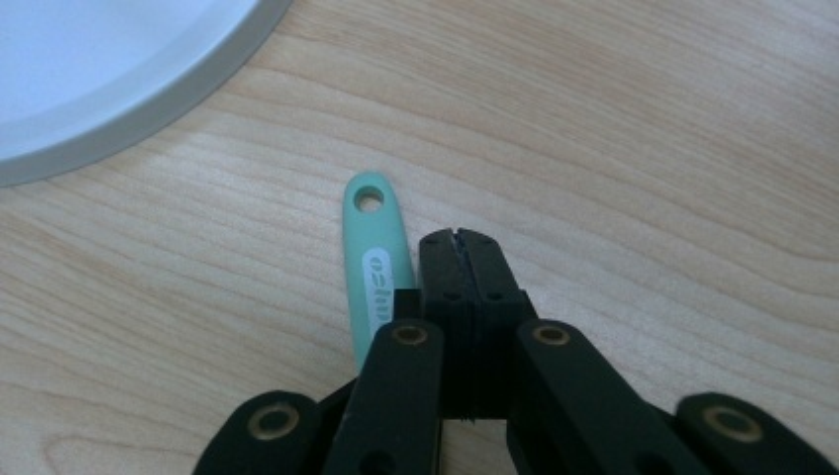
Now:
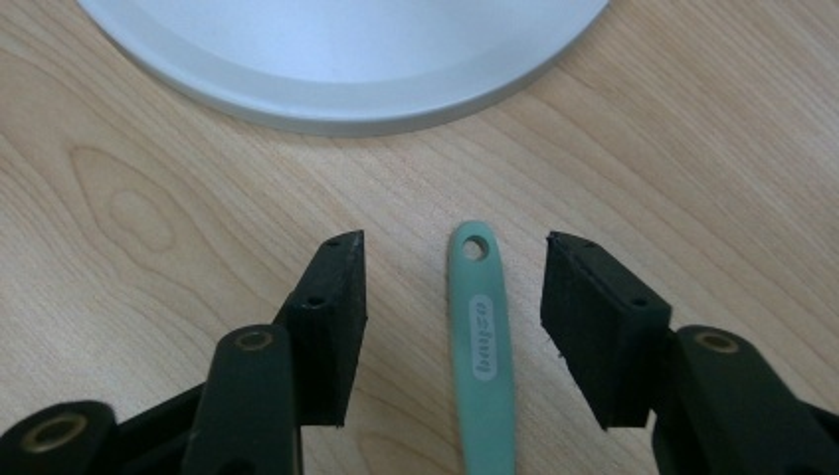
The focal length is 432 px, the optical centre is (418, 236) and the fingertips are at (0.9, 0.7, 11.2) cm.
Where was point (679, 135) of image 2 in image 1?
[422, 53]
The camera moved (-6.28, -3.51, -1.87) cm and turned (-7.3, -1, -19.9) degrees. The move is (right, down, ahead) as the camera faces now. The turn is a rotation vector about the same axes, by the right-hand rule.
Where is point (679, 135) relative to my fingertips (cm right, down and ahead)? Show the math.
Same point in image 1: (422, 53)
Lens distortion: small
Without the rotation = (422, 53) rotated by (7.3, 1, 19.9) degrees = (506, 0)
Parallax in x = 506 - 679 = -173 px
Pixels from centre = 506 - 418 = 88 px
Depth = (focal length * move right - pixels from centre * move ahead) / parallax = (432 * (-6.28) - 88 * (-1.87)) / (-173) = (-2712.96 - (-164.56)) / (-173) = -2548.4 / (-173) = 14.7 cm
Right of the camera = (x - centre x) * depth / focal length = (679 - 418) * 14.7 / 432 = 8.9 cm
Down from the camera = (y - centre y) * depth / focal length = (135 - 236) * 14.7 / 432 = -3.4 cm
From the fingertips = (right, down, depth) - fingertips = (8.9, -3.4, 14.7) - (0.9, 0.7, 11.2) = (8.0, -4.1, 3.5) cm
Between the fingers? no
